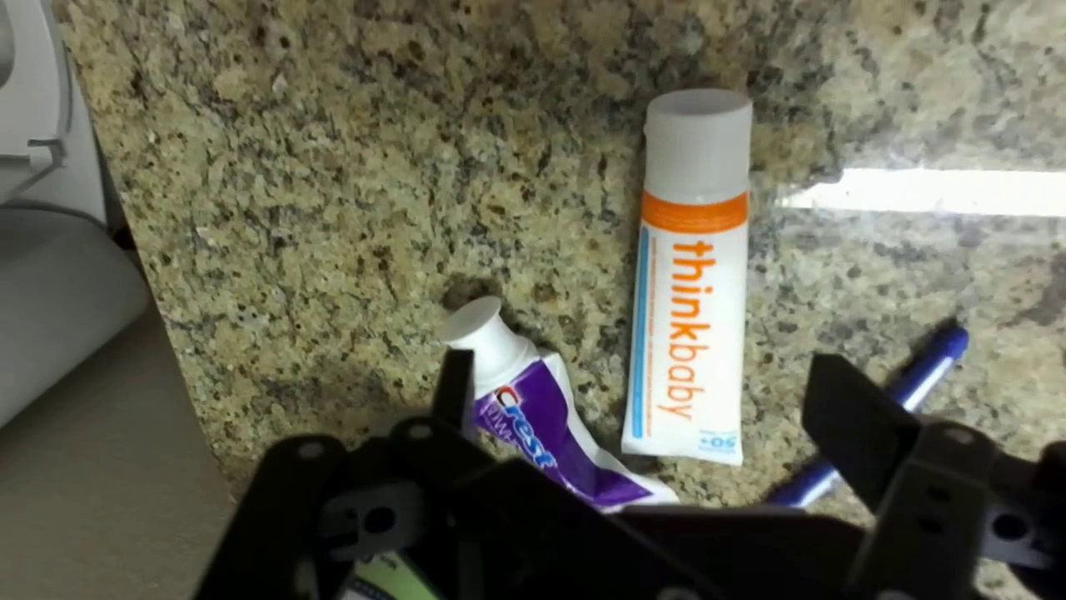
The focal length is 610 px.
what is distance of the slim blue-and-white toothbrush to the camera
23.0 cm

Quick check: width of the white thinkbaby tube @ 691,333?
4.0 cm

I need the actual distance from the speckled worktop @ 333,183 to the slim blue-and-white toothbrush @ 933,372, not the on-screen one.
25.8 cm

